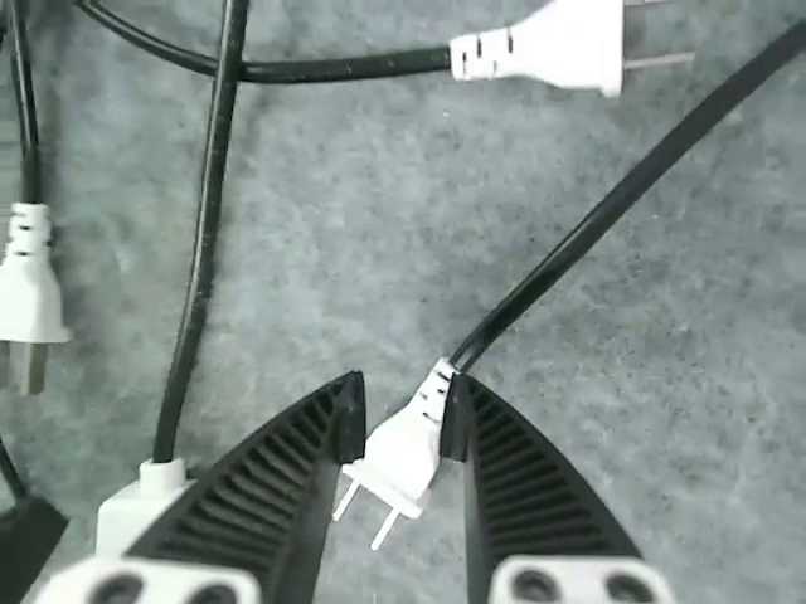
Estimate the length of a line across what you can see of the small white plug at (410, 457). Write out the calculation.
Actual size ≈ 2.1 cm
Edges: (377, 428), (433, 476)
Size in the image = √((433 - 377)² + (476 - 428)²) = 74 px
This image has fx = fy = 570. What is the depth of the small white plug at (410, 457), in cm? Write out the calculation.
Depth = focal length × actual size / size in the image = 570 × 2.1 / 74 = 16.2 cm
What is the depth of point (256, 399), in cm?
17.3
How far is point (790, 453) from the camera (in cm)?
14.3
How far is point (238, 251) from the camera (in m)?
0.165
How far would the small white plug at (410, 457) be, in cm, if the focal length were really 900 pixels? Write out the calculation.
Depth = focal length × actual size / size in the image = 900 × 2.1 / 74 = 25.5 cm
